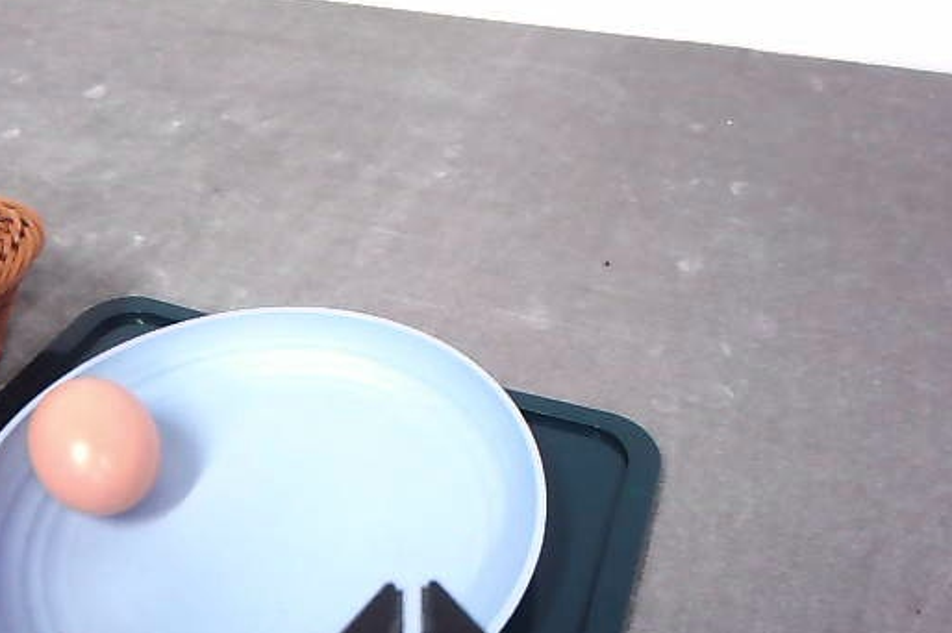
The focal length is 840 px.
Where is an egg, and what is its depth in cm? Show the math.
Location: (93, 445)
Edge pixels: (94, 378), (94, 513)
Apparent span = 513 − 378 = 135 px
Physical span ≈ 4.9 cm
Distance = focal length × physical span ÷ apparent span = 840 × 4.9 ÷ 135 = 30.5 cm
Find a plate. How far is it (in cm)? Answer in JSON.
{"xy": [345, 456], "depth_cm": 32.3}
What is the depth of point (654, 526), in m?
0.309
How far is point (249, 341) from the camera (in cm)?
35.1
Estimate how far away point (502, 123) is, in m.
0.525
